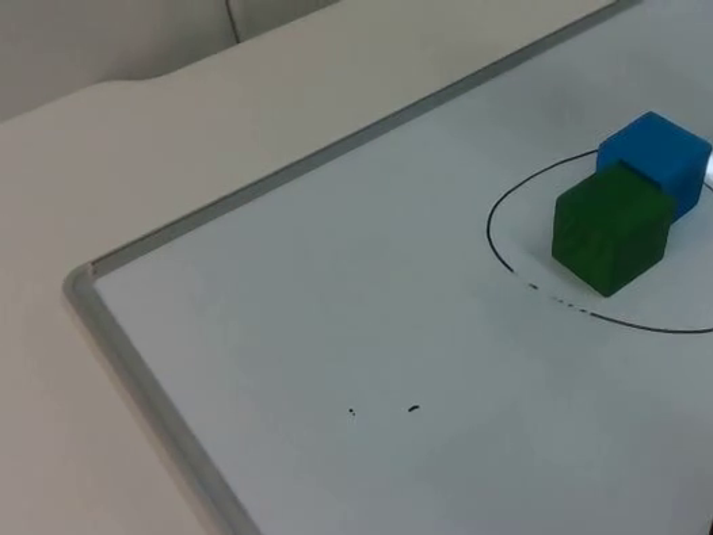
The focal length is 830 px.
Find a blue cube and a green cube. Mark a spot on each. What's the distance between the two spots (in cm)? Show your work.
Blue cube: pixel (655, 148), depth ≈ 50.6 cm
Green cube: pixel (613, 220), depth ≈ 47.3 cm
Gap in the image plane ≈ 5.8 cm
Depth gap = 50.6 - 47.3 = 3.3 cm
Straight-line distance = √(gap in the image plane² + depth gap²) = √(5.8² + 3.3²) = 6.7 cm
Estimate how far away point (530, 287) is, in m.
0.515
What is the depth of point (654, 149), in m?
0.506
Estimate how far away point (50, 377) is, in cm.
49.5
